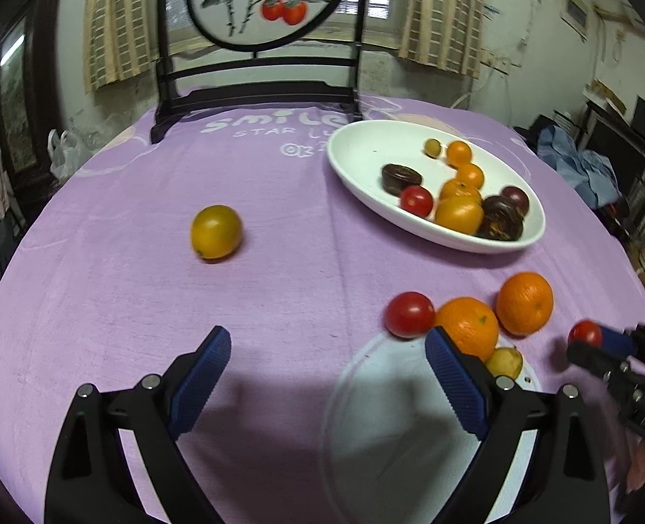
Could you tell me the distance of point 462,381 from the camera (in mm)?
75

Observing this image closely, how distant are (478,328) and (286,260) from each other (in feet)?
0.44

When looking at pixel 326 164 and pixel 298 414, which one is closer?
pixel 298 414

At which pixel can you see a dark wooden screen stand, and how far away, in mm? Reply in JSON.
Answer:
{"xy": [259, 95], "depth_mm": 379}

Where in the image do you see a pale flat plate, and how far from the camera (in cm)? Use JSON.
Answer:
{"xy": [412, 434], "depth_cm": 11.3}

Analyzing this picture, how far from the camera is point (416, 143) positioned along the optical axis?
0.33 meters

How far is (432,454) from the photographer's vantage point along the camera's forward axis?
10.3 cm

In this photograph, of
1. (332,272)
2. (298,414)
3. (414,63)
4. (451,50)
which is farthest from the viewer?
(414,63)

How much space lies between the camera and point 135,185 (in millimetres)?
239

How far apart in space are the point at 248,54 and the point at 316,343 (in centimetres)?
106.4

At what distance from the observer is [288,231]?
20.6cm

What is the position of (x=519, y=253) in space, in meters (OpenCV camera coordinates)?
(0.196, -0.007, 0.209)

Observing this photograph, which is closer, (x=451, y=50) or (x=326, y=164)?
(x=326, y=164)

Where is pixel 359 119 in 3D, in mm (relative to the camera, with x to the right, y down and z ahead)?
(57, -224, 369)

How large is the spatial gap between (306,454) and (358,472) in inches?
1.10

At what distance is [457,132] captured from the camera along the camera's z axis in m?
0.38

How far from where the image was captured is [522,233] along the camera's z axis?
0.20 m

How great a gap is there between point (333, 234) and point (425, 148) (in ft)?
0.70

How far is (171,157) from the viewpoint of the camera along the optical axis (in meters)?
0.28
